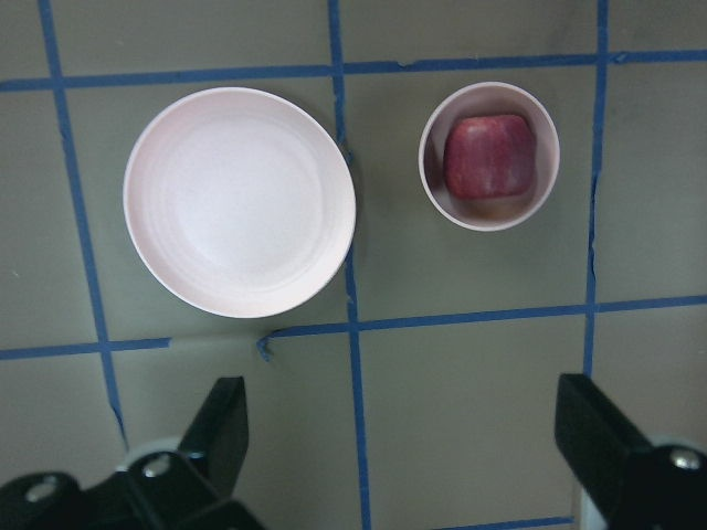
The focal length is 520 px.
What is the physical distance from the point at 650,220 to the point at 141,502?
53.6cm

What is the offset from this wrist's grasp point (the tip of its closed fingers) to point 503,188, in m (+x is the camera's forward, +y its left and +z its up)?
(0.266, -0.104, 0.100)

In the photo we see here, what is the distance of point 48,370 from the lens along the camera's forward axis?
0.489m

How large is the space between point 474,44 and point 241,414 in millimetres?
418

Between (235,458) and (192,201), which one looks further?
(192,201)

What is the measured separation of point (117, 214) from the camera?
46.2 centimetres

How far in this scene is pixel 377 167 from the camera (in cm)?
47.5

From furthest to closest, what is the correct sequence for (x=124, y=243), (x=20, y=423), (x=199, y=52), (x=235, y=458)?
(x=20, y=423)
(x=124, y=243)
(x=199, y=52)
(x=235, y=458)

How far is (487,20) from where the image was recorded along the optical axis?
17.91 inches

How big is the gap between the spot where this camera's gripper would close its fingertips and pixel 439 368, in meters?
0.378

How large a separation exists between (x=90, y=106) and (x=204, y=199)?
0.399ft

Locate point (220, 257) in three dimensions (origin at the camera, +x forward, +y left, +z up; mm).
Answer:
(473, 130, 5)

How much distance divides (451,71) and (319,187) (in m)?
0.157

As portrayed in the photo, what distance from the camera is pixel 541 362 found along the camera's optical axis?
1.753 ft

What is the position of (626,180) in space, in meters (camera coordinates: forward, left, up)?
(0.499, -0.255, 0.080)

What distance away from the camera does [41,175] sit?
0.449 metres

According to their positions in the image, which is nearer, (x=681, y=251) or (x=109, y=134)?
(x=109, y=134)

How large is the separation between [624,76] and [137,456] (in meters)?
0.596

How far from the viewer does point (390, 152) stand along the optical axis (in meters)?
0.473

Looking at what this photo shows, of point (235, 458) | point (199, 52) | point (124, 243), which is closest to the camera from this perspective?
point (235, 458)

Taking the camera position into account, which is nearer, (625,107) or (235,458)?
(235,458)

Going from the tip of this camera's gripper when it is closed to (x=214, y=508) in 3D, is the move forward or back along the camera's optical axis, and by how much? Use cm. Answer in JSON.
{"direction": "back", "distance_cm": 7.8}

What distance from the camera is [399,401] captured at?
0.529m

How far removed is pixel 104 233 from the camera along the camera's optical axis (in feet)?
1.526

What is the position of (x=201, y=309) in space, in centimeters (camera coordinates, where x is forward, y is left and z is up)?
(48.9, 15.2, -4.4)

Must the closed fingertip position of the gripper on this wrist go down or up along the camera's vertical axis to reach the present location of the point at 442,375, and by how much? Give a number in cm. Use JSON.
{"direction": "down", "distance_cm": 7.7}

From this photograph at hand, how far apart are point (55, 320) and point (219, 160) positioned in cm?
21.6
